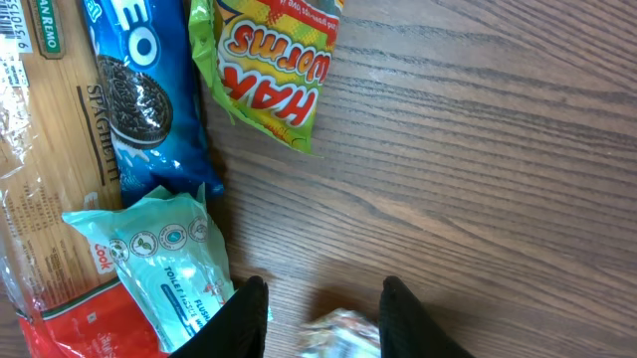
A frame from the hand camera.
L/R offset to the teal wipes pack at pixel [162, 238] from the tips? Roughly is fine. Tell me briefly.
Looks like 84 mm left.
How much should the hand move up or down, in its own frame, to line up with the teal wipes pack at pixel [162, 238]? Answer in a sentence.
The gripper should go 32 mm down.
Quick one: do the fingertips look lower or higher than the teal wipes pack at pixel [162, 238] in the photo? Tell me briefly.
The fingertips are lower in the photo.
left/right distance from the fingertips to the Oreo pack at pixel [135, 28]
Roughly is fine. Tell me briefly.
From here, 86 mm left.
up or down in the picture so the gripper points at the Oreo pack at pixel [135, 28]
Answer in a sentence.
Move the hand up.
